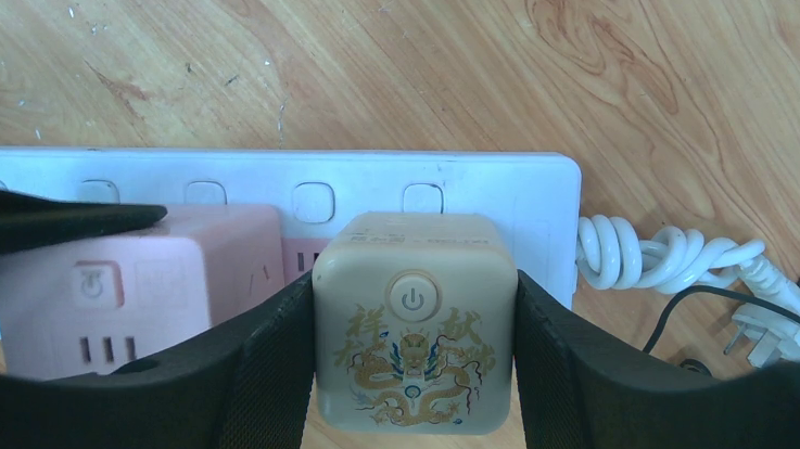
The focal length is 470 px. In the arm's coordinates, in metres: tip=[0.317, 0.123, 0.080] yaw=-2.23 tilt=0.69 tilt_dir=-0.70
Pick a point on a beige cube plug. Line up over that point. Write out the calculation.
Beige cube plug: pixel (414, 324)
Spot straight below the gripper: (417, 279)
Error right in the image ~ 0.000 m
Error up in the image ~ -0.004 m
Image right, in the arm's axes = (cos(yaw), sin(yaw)) = (cos(-2.23), sin(-2.23)) = (-0.612, -0.790)
Image up, in the arm's axes = (-sin(yaw), cos(yaw)) = (0.790, -0.612)
Move = error right * image right + error up * image up = 0.000 * (-0.612, -0.790) + (-0.004) * (0.790, -0.612) = (-0.003, 0.002) m
New position = tip + move = (0.317, 0.123) + (-0.003, 0.002) = (0.314, 0.125) m
Length of the move = sqrt((-0.003)**2 + 0.002**2) = 0.004 m
Lined up before moving (within 0.02 m)? 0.004 < 0.02, so yes
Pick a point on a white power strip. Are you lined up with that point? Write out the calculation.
White power strip: pixel (468, 189)
Spot straight below the gripper: (417, 279)
Error right in the image ~ 0.020 m
Error up in the image ~ 0.025 m
Image right, in the arm's axes = (cos(yaw), sin(yaw)) = (cos(-2.23), sin(-2.23)) = (-0.612, -0.790)
Image up, in the arm's axes = (-sin(yaw), cos(yaw)) = (0.790, -0.612)
Move = error right * image right + error up * image up = 0.020 * (-0.612, -0.790) + 0.025 * (0.790, -0.612) = (0.008, -0.031) m
New position = tip + move = (0.317, 0.123) + (0.008, -0.031) = (0.325, 0.092) m
Length of the move = sqrt(0.008**2 + (-0.031)**2) = 0.032 m
Lined up (within 0.02 m)? 0.032 >= 0.02, so no
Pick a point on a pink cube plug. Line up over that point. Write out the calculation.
Pink cube plug: pixel (131, 296)
Spot straight below the gripper: (417, 279)
Error right in the image ~ -0.074 m
Error up in the image ~ 0.003 m
Image right, in the arm's axes = (cos(yaw), sin(yaw)) = (cos(-2.23), sin(-2.23)) = (-0.612, -0.790)
Image up, in the arm's axes = (-sin(yaw), cos(yaw)) = (0.790, -0.612)
Move = error right * image right + error up * image up = -0.074 * (-0.612, -0.790) + 0.003 * (0.790, -0.612) = (0.048, 0.057) m
New position = tip + move = (0.317, 0.123) + (0.048, 0.057) = (0.365, 0.180) m
Length of the move = sqrt(0.048**2 + 0.057**2) = 0.075 m
Lined up before moving (within 0.02 m)? 0.075 >= 0.02, so no
